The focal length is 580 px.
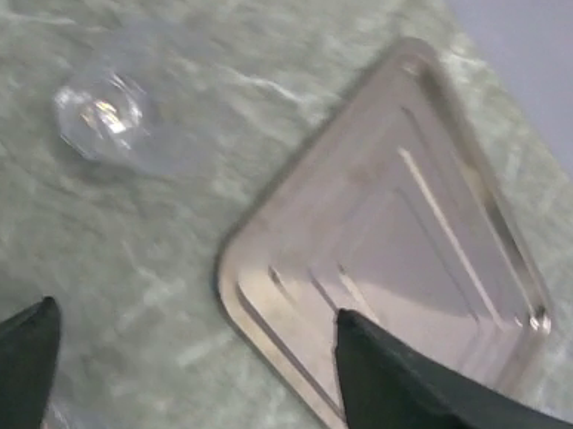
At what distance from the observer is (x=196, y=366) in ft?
1.127

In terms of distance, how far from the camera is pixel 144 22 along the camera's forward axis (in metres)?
0.314

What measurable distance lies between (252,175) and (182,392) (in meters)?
0.140

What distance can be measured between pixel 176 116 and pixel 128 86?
3.3cm

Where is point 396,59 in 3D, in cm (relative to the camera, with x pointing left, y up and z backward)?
(-7.7, 11.0, -43.3)

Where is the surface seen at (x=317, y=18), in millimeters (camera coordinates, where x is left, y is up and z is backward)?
(-19, 129, -394)

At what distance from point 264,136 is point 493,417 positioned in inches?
11.88

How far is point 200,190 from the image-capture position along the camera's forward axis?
13.42 inches

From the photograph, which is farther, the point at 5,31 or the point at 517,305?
the point at 517,305

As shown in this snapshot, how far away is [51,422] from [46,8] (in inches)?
8.34

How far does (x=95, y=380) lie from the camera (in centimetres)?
30.2

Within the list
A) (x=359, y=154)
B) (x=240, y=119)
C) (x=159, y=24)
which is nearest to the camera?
(x=159, y=24)

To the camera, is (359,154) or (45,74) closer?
(45,74)

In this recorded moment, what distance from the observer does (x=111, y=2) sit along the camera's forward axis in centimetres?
30.1

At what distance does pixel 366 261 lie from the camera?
43.5 centimetres

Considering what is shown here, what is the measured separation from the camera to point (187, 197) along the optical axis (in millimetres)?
335

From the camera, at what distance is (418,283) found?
474 millimetres

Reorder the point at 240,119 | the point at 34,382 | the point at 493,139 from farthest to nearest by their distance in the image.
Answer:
the point at 493,139, the point at 240,119, the point at 34,382

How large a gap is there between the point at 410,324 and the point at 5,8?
0.361m

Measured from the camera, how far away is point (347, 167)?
0.417 meters

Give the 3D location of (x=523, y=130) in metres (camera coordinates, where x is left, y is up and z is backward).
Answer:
(-0.215, 0.076, -0.563)

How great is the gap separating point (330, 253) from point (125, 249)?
15.6 cm

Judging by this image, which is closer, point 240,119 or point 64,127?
point 64,127
